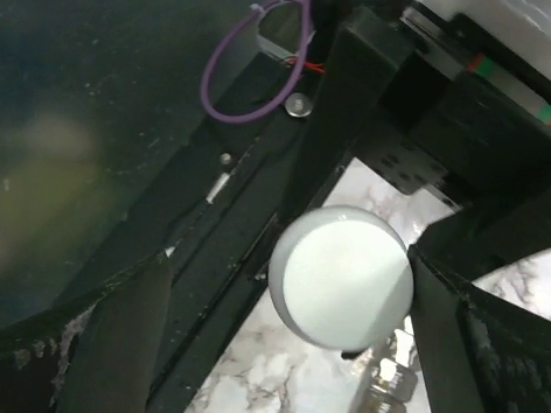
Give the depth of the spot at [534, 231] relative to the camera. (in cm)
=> Around 14.0 centimetres
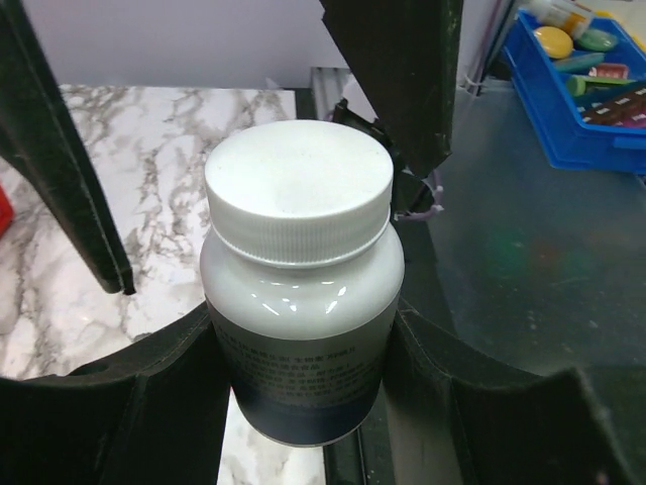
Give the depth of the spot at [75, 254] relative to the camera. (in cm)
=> Around 45.0 centimetres
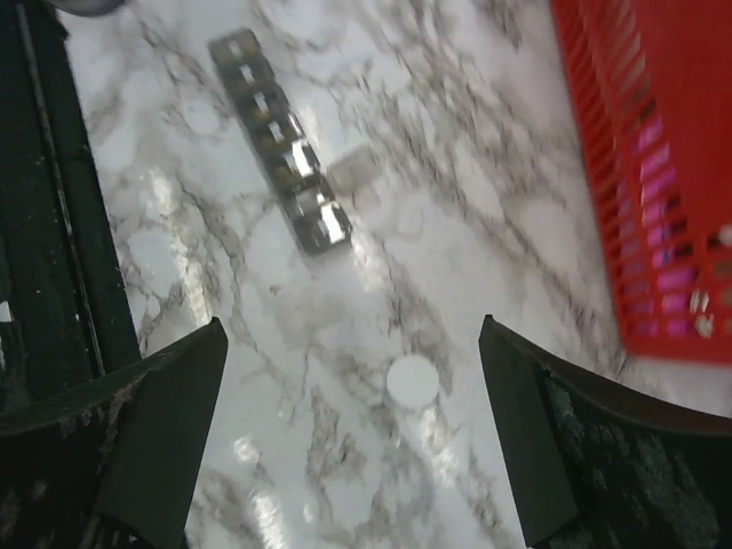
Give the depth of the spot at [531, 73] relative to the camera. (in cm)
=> Around 40.2 centimetres
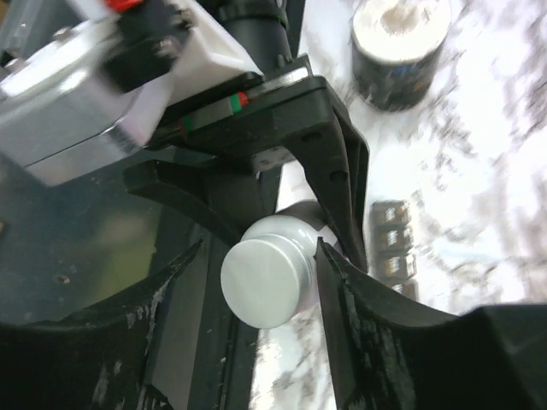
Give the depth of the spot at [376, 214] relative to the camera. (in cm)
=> Around 37.7 centimetres
